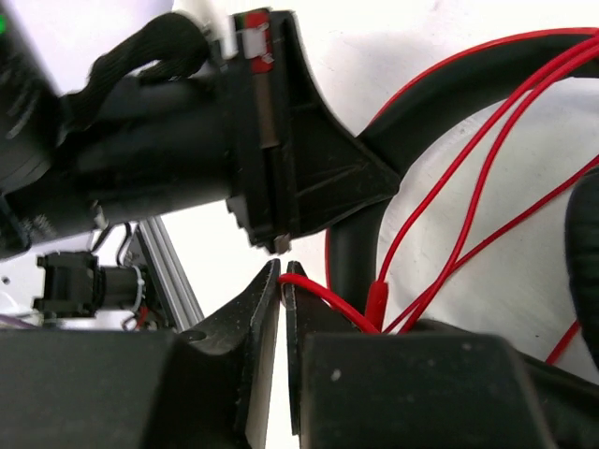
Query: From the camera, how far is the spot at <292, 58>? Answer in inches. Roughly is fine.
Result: 6 inches.
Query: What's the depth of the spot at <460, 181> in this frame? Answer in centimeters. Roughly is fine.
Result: The depth is 21 centimeters.
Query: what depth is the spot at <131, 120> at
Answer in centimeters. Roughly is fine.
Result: About 13 centimeters.
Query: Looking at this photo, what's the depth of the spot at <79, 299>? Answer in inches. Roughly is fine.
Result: Roughly 17 inches.
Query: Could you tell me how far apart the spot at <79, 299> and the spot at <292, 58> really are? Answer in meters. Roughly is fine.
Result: They're about 0.42 meters apart.
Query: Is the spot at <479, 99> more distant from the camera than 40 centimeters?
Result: nope
